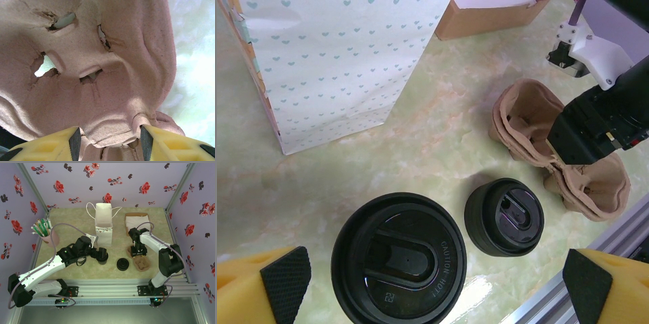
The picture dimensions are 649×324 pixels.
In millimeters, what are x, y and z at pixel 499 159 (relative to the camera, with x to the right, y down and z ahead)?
(90, -3, 363)

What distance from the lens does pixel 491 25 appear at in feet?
1.370

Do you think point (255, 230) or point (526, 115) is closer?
point (255, 230)

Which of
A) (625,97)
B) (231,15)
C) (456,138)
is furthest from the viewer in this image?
(456,138)

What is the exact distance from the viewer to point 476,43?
0.417m

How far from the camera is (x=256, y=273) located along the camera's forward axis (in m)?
0.070

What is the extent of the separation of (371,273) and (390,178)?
157 mm

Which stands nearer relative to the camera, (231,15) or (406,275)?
(231,15)

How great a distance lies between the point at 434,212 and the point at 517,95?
22.4 cm

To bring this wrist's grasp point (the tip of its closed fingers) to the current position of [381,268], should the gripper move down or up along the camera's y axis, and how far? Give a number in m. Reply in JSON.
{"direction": "down", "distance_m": 0.031}

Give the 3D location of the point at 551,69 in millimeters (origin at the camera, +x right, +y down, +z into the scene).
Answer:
(211, -163, 469)

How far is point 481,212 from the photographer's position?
0.942ft

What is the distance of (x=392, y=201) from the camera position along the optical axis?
0.175 m

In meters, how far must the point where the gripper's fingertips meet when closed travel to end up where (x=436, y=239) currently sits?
0.078

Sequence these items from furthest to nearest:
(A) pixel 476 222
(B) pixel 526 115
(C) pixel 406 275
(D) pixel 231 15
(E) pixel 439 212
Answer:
(B) pixel 526 115 → (A) pixel 476 222 → (E) pixel 439 212 → (C) pixel 406 275 → (D) pixel 231 15

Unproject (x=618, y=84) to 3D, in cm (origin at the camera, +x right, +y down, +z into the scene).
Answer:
(16.7, -7.0, 23.7)

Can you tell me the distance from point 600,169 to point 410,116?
27.9 centimetres

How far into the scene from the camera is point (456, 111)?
361 millimetres

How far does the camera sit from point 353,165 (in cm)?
28.7

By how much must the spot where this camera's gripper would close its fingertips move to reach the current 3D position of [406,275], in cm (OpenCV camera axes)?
(-1.7, 3.7, 6.0)

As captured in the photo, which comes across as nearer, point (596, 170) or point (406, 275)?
point (406, 275)

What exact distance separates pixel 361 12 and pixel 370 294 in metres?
0.150

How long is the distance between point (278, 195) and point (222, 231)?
0.167 feet

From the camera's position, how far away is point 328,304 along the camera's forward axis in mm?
240

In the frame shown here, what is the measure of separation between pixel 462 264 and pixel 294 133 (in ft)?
0.568

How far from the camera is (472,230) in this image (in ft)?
0.997

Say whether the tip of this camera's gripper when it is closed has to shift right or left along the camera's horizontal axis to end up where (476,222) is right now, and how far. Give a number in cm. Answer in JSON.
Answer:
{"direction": "right", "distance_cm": 4.7}
